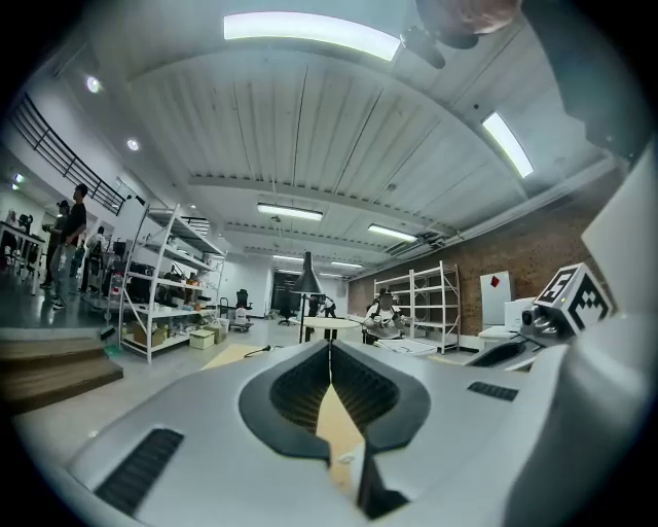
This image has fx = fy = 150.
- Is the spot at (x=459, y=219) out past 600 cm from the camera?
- nope
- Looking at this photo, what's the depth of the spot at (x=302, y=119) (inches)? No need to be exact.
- The depth is 57 in.
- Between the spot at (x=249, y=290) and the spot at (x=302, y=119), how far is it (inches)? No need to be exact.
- Roughly 210 in in a straight line.
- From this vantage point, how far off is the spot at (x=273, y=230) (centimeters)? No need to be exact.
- 443 cm.
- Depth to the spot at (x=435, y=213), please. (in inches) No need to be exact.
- The camera is 117 in from the spot at (x=435, y=213).
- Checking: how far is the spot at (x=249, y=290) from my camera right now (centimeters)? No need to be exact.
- About 526 cm from the camera.
